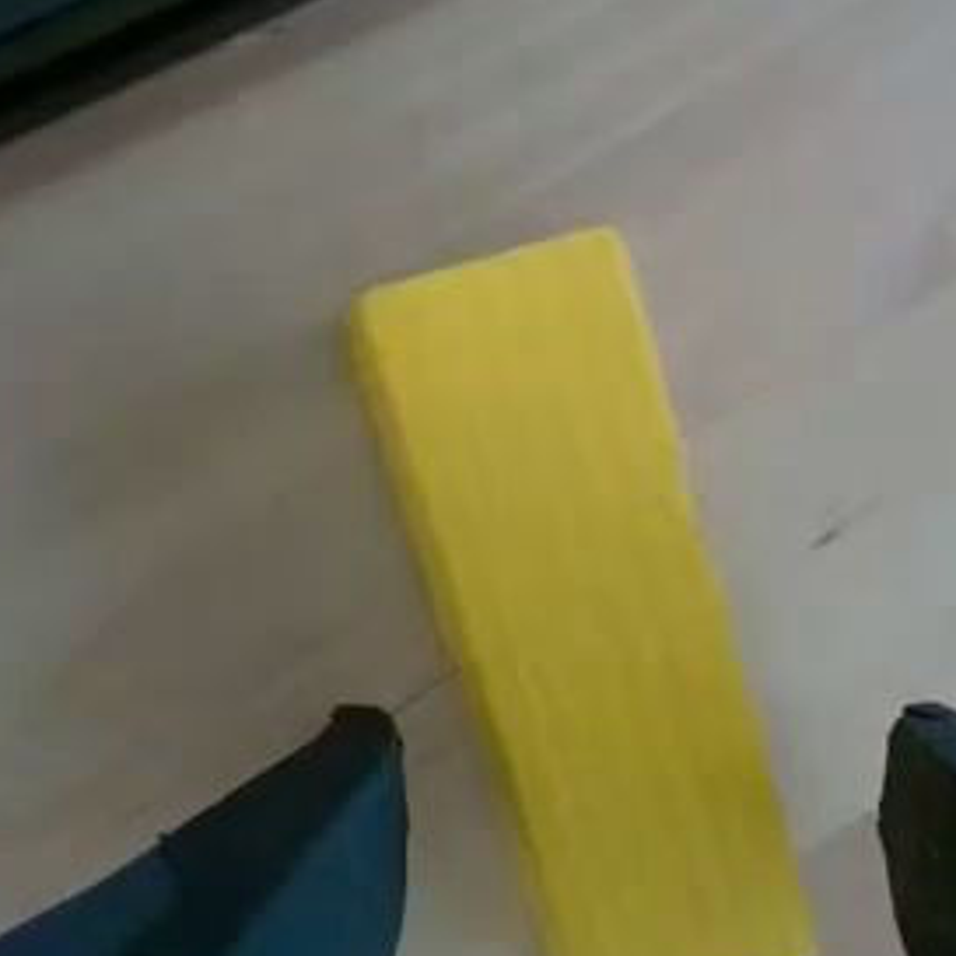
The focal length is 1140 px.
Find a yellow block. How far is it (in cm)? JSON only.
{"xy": [506, 358], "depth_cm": 9.8}
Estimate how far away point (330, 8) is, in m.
0.101
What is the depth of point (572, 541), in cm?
10.0
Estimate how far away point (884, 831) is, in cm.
10.1
